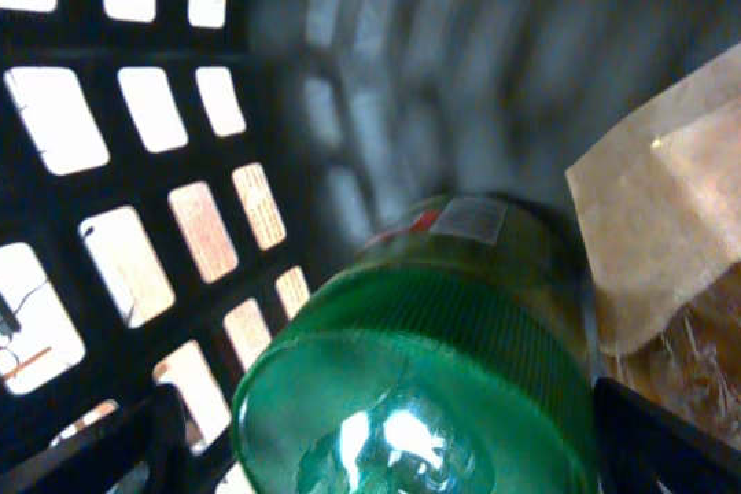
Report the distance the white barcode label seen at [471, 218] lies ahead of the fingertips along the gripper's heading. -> around 3 cm
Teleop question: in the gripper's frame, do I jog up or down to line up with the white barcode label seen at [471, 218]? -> up
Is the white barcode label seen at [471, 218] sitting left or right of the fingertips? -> right
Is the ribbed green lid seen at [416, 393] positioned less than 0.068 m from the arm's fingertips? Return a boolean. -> true
